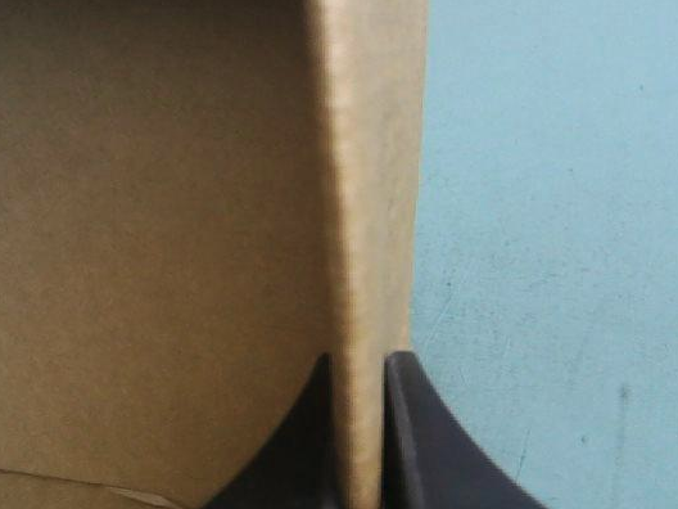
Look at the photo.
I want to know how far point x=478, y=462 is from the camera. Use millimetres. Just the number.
83
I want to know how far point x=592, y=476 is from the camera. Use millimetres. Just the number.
364
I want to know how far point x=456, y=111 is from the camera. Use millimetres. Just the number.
436
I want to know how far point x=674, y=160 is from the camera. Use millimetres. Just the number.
430
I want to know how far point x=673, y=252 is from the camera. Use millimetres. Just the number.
409
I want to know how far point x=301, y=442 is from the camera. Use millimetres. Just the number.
88
